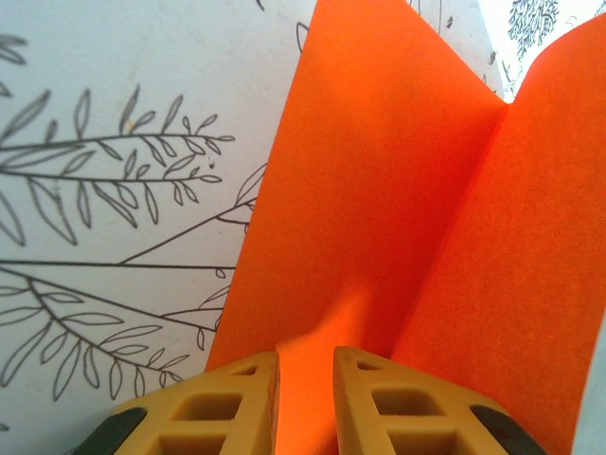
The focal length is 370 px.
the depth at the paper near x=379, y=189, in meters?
roughly 0.086 m
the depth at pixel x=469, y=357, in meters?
roughly 0.073 m
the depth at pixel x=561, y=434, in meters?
roughly 0.051 m
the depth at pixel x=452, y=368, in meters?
roughly 0.077 m
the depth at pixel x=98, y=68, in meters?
roughly 0.042 m
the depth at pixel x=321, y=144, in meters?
roughly 0.071 m
